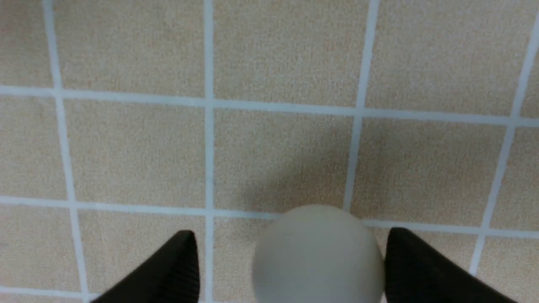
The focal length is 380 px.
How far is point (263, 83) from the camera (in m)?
0.120
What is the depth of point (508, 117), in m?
0.123
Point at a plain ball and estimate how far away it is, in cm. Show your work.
Location: (318, 262)
Endpoints: (254, 253), (380, 253)
Size in pixels = 380 - 254 = 126 px
Actual size ~ 3.7 cm
Depth = focal length * actual size / size in pixels = 380 * 3.7 / 126 = 11.2 cm
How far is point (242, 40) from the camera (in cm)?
11.6
